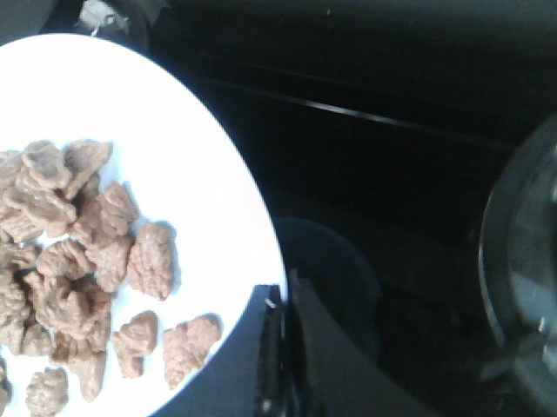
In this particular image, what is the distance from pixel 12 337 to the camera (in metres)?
0.15

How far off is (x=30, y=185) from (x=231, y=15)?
22.0cm

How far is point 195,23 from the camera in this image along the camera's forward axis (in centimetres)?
32.7

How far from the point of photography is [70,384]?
156mm

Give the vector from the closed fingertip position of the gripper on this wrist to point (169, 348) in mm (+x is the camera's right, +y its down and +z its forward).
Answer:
(-38, 18, 26)

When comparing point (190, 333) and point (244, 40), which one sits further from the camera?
point (244, 40)

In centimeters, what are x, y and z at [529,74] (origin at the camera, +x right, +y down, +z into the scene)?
(14.2, -7.0, 24.2)

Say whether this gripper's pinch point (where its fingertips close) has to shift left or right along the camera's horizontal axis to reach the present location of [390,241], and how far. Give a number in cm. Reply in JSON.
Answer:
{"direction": "right", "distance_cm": 6.1}

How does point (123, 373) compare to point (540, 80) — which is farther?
point (540, 80)

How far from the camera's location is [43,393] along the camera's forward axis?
0.15 metres

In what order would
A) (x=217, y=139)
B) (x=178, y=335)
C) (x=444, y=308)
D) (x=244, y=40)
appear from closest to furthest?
(x=217, y=139)
(x=178, y=335)
(x=444, y=308)
(x=244, y=40)

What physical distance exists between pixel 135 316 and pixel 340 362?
0.312 feet

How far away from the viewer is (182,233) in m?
0.14

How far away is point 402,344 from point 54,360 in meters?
0.16

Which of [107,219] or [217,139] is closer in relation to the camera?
[217,139]

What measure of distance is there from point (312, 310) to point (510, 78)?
8.49 inches

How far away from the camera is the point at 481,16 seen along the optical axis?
0.26 m

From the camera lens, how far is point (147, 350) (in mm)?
145

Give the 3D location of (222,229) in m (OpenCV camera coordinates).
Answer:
(-0.017, 0.010, 0.133)

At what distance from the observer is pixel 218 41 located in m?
0.32

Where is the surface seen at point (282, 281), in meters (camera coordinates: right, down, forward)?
(0.002, 0.022, 0.113)

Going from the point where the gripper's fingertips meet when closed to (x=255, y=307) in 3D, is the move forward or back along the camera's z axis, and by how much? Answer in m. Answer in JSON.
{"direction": "back", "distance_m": 0.019}

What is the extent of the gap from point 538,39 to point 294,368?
246 millimetres

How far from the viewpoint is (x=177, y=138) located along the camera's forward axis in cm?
13.1

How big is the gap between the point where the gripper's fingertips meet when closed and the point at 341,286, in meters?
0.13

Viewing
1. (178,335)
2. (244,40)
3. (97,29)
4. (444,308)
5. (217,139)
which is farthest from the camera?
(97,29)
